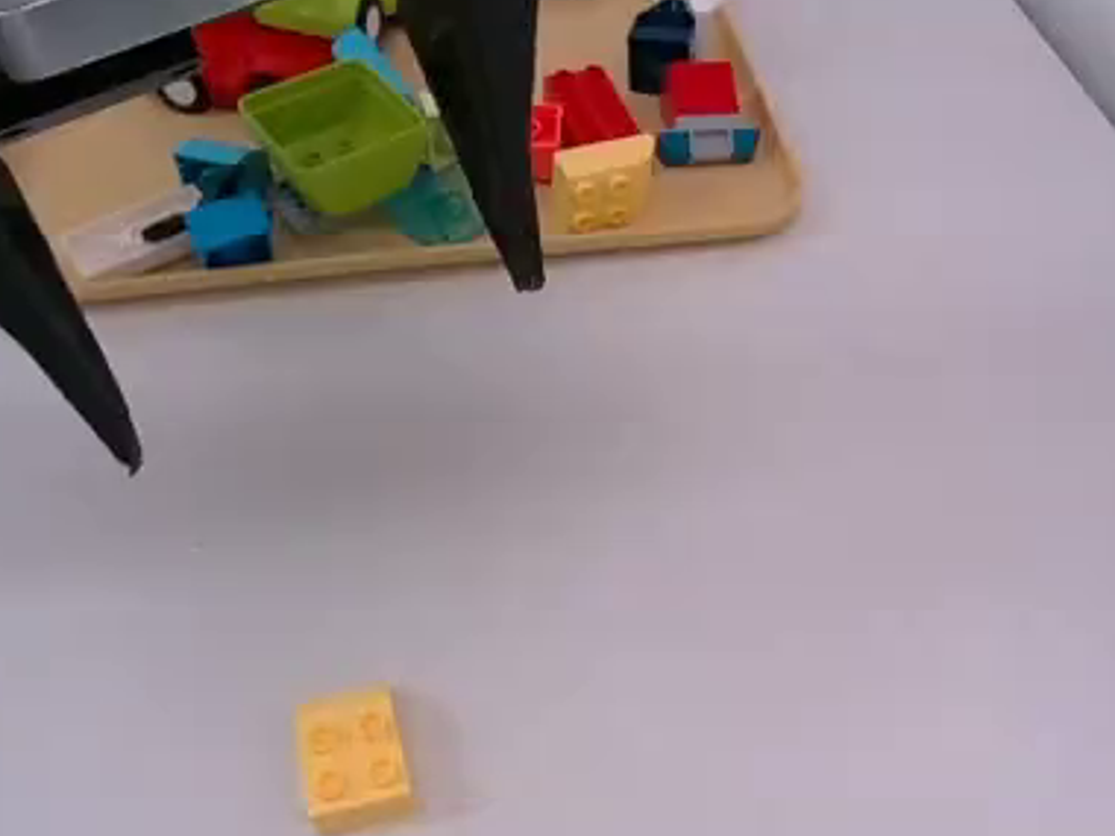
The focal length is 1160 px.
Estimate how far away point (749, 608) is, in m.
0.416
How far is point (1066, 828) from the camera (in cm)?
37.1
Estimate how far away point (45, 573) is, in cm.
41.9
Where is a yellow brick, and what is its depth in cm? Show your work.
Pixel: (605, 177)
Endpoints: (556, 195), (654, 174)
Size in pixels = √((654 - 556)² + (195 - 174)²) = 100 px
Actual size ≈ 4.6 cm
Distance from the camera = focal length × actual size / size in pixels = 1160 × 4.6 / 100 = 53.4 cm
